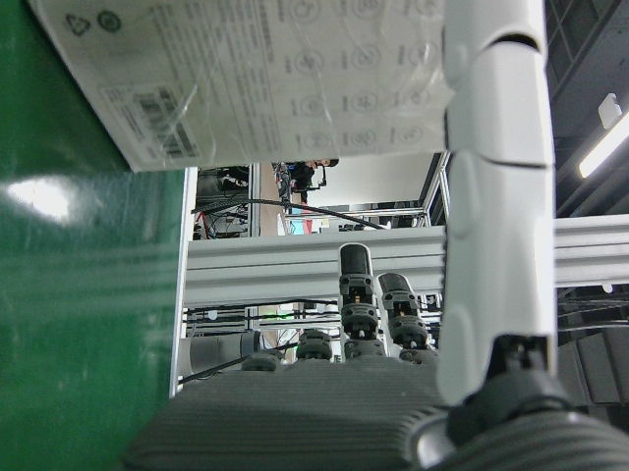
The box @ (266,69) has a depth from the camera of 0.170 m.
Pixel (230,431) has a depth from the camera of 0.091 m.
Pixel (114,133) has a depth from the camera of 0.193 m.
